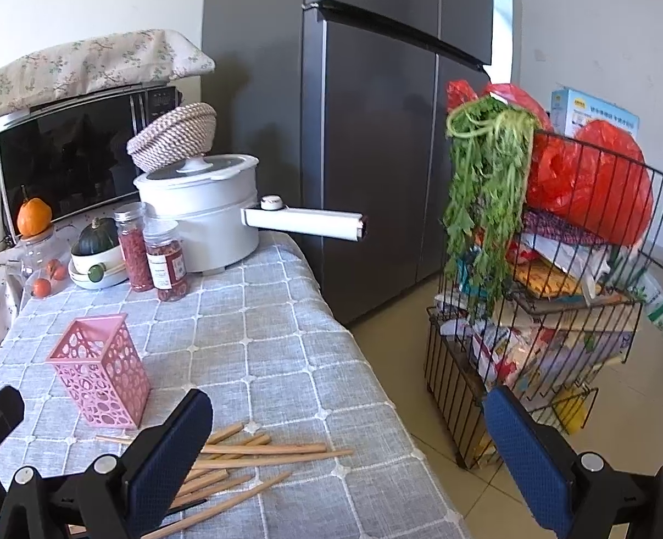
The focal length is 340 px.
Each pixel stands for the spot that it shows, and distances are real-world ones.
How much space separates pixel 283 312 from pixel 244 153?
0.556 metres

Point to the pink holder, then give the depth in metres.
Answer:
[100, 369], 0.244 metres

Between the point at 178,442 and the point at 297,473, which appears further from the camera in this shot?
the point at 297,473

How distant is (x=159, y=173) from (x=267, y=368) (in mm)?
409

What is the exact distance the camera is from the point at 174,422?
0.271 feet

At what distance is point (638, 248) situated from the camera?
0.313 metres

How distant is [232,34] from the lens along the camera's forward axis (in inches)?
29.11

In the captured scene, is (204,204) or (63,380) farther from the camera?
(204,204)

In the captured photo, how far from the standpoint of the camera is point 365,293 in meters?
0.910

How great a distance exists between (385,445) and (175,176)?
53.3 centimetres

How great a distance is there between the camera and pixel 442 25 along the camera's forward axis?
73.4cm

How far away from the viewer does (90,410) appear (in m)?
0.265

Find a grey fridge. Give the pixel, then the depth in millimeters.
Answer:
[356, 100], 647 millimeters

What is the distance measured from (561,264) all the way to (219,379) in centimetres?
43.6

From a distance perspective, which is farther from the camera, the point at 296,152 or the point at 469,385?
the point at 296,152

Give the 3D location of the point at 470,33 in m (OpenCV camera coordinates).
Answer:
(0.433, -0.782, 0.837)

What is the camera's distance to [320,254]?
0.744m

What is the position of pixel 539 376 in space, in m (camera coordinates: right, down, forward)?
(0.292, 0.145, 0.392)

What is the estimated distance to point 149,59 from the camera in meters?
0.560
